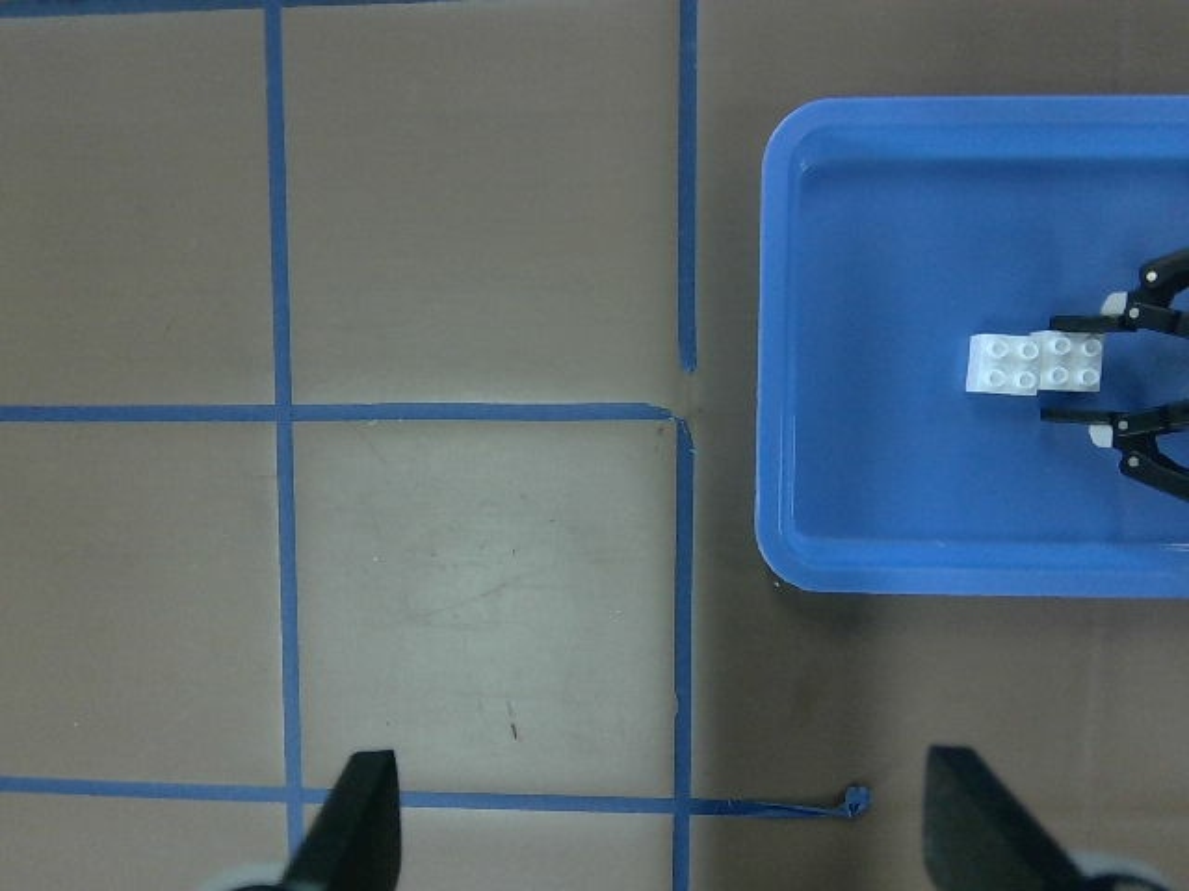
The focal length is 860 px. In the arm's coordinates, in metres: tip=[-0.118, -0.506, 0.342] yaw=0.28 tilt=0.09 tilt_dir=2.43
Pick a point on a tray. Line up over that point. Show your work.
Tray: at (781, 374)
Going straight down, the gripper lands at: (656, 524)
Error right in the picture ≈ 0.070 m
Error up in the picture ≈ 0.086 m
Picture right, in the arm's axes = (cos(yaw), sin(yaw)) = (cos(0.28), sin(0.28)) = (0.961, 0.276)
Picture up, in the arm's axes = (-sin(yaw), cos(yaw)) = (-0.276, 0.961)
Move = error right · picture right + error up · picture up = 0.070 · (0.961, 0.276) + 0.086 · (-0.276, 0.961) = (0.044, 0.102) m
Goal = tip + move = (-0.118, -0.506) + (0.044, 0.102) = (-0.074, -0.404) m
Distance to move = √(0.044² + 0.102²) = 0.111 m
Already lined up (within 0.02 m)? 0.111 ≥ 0.02, so no
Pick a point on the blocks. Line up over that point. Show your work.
Blocks: at (1035, 366)
Going straight down, the gripper lands at: (656, 524)
Error right in the picture ≈ 0.208 m
Error up in the picture ≈ 0.087 m
Picture right, in the arm's axes = (cos(yaw), sin(yaw)) = (cos(0.28), sin(0.28)) = (0.961, 0.276)
Picture up, in the arm's axes = (-sin(yaw), cos(yaw)) = (-0.276, 0.961)
Move = error right · picture right + error up · picture up = 0.208 · (0.961, 0.276) + 0.087 · (-0.276, 0.961) = (0.176, 0.141) m
Goal = tip + move = (-0.118, -0.506) + (0.176, 0.141) = (0.058, -0.365) m
Distance to move = √(0.176² + 0.141²) = 0.226 m
Already lined up (within 0.02 m)? 0.226 ≥ 0.02, so no
